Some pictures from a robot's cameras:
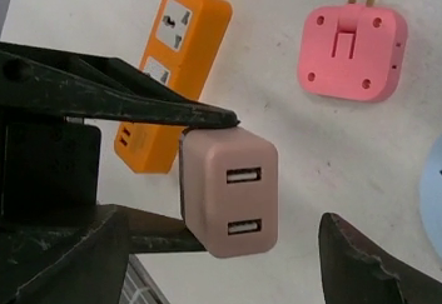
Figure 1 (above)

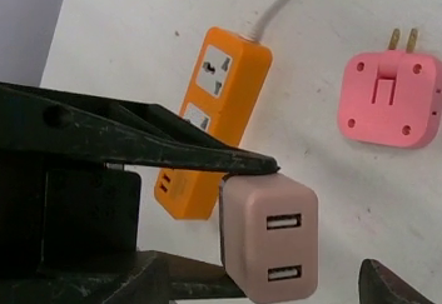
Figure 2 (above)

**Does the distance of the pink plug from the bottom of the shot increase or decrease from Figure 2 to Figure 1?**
Increase.

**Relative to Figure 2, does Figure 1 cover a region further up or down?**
Down.

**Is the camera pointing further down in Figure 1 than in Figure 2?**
Yes.

